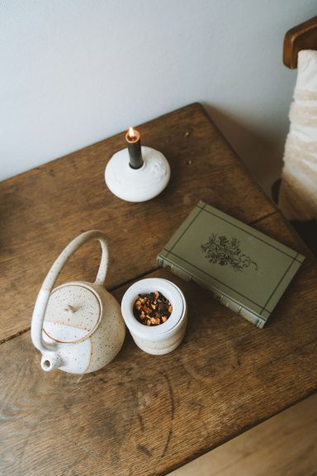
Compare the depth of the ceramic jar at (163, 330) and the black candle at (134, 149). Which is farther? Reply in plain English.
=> Farther: the black candle
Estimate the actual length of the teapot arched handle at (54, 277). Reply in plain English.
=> 15.3 centimetres or so.
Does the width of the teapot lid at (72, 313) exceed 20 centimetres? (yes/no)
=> No.
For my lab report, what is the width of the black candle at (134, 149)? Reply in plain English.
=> 1.9 centimetres
